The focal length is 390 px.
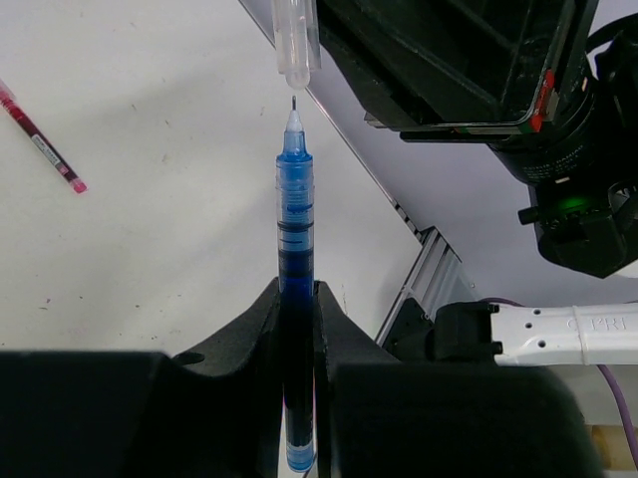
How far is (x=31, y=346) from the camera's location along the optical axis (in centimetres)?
28.8

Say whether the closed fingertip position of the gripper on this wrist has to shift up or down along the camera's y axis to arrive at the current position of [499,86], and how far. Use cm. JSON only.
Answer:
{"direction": "up", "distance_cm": 6.8}

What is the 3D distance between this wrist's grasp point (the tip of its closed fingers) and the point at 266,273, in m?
0.31

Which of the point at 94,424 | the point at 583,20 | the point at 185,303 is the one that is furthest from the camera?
the point at 185,303

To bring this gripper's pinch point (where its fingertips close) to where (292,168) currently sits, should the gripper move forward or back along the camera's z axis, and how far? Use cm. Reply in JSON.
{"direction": "back", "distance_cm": 5.3}

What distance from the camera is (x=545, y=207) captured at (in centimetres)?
23.1

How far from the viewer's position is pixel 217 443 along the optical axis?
0.186 ft

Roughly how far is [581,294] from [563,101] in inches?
26.36

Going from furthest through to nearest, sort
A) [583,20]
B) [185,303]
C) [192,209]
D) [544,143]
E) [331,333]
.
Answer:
[192,209], [185,303], [544,143], [583,20], [331,333]

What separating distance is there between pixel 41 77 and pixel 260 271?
0.28m

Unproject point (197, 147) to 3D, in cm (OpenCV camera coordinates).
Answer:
(-13.9, -10.9, 45.2)

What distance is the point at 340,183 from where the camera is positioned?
1.974 ft

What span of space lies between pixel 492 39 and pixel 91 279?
33.8 centimetres

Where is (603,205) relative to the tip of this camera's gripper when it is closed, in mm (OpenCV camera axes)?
(163, -37, 62)

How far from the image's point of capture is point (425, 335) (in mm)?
486

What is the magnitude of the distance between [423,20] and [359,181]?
1.726ft

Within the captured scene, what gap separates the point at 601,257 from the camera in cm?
22.8

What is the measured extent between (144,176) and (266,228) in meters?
0.15

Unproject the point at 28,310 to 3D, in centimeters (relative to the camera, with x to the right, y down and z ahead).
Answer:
(-22.1, 5.2, 29.4)

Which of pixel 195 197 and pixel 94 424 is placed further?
pixel 195 197

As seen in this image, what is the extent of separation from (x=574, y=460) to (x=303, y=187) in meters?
0.08

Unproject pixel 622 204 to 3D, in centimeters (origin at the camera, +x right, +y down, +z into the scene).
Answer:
(17.6, -2.1, 22.2)

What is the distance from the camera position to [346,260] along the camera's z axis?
54.6 cm

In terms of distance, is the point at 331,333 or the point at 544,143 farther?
the point at 544,143

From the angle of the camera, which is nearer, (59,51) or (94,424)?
(94,424)

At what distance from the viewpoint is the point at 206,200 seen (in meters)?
0.43

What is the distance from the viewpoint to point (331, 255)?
53.1cm
